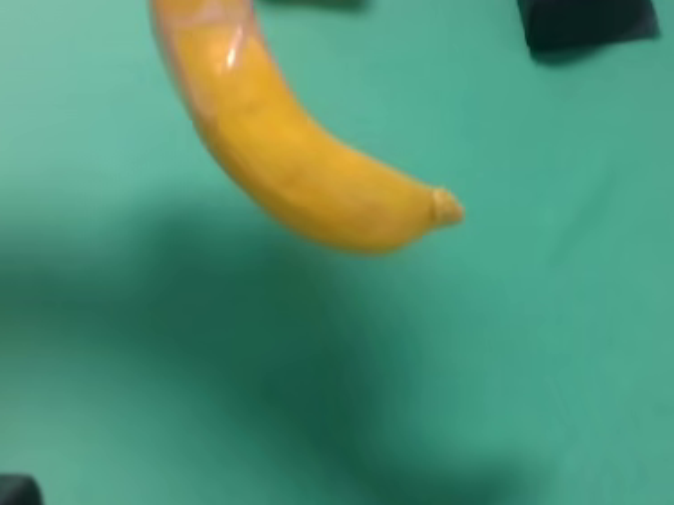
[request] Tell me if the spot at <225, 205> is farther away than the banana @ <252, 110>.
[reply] yep
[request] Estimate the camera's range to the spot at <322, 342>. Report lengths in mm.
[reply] ~452 mm
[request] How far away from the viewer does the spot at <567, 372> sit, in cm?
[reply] ~43.4 cm
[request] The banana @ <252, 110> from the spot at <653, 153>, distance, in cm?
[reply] ~24.1 cm
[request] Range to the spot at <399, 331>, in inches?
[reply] ~17.8 in
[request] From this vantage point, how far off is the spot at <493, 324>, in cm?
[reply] ~45.2 cm
